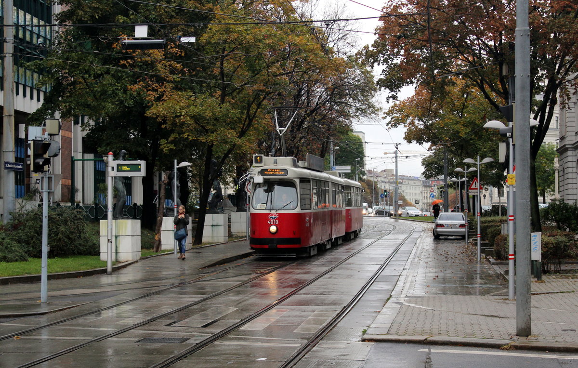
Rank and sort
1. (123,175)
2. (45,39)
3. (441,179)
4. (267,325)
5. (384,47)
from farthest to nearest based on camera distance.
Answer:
(441,179), (45,39), (384,47), (123,175), (267,325)

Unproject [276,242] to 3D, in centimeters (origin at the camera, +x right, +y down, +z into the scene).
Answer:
(-43, 201, 2283)

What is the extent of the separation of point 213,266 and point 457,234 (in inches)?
724

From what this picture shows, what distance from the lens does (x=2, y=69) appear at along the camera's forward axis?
32250mm

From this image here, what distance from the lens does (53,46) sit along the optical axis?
31906 millimetres

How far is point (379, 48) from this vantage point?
2394cm

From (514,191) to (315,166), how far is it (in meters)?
12.8

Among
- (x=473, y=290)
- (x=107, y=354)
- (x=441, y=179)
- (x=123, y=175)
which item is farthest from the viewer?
(x=441, y=179)

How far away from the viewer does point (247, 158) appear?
40.7 m

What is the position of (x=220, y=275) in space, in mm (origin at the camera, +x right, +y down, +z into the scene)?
(-1955, 2631, 18875)

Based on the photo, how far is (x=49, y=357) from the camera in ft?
27.7

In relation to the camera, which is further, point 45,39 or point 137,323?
point 45,39

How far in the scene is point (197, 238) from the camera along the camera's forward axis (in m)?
29.7

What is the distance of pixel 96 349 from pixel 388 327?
14.2 feet

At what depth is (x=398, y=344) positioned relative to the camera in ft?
30.1

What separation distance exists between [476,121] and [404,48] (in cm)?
2142

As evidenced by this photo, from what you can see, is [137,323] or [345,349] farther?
[137,323]

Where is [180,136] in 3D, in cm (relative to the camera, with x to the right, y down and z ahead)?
(-467, -205, 2844)

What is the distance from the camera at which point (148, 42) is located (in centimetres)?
1731

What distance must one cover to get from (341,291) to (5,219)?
13.4 m

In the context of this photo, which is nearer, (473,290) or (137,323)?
(137,323)

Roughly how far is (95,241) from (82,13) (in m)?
11.9

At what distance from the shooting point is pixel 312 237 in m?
24.3
